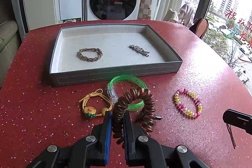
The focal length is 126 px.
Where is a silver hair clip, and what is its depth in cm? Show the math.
Location: (140, 50)
Edges: (129, 45), (148, 54)
Apparent size = √((148 - 129)² + (54 - 45)²) = 21 px
Actual size ≈ 5.8 cm
Depth = focal length × actual size / apparent size = 126 × 5.8 / 21 = 34.8 cm
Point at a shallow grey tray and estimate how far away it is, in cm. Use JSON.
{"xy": [114, 73], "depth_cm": 23.9}
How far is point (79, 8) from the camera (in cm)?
109.8
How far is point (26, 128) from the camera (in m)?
0.162
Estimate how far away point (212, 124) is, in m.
0.197
